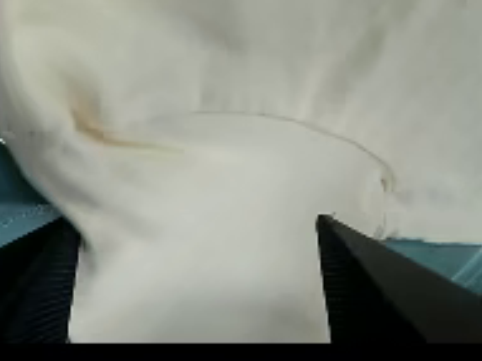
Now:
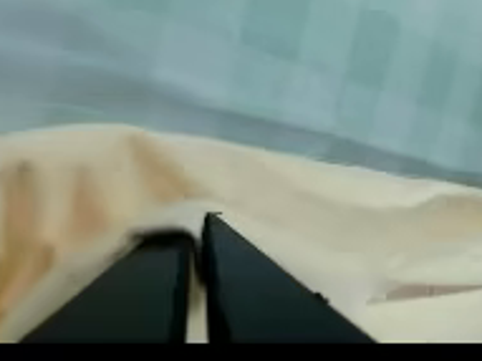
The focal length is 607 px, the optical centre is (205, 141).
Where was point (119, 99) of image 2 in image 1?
out of view
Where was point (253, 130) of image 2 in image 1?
out of view
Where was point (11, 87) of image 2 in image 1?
out of view
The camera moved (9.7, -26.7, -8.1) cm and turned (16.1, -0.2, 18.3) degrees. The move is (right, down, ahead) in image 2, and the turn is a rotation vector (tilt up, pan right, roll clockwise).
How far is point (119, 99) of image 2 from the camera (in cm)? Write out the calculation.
Same point in image 1: out of view, so can't triangulate
Estimated depth ≈ 21.0 cm
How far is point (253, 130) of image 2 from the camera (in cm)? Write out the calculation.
Same point in image 1: out of view, so can't triangulate
Estimated depth ≈ 25.8 cm
